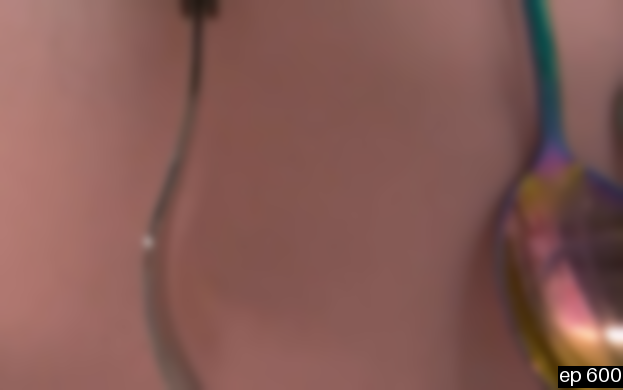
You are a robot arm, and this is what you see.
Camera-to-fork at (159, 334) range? 10.2 cm
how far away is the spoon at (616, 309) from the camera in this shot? 10.6 cm
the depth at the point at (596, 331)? 10.5 cm
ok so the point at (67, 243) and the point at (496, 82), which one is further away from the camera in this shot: The point at (496, 82)
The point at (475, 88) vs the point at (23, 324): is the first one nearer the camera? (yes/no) No
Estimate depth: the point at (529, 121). 12.2 cm
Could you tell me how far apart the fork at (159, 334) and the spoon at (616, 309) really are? 9.2 cm
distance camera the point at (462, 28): 12.0 cm
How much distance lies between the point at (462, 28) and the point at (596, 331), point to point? 6.6 cm
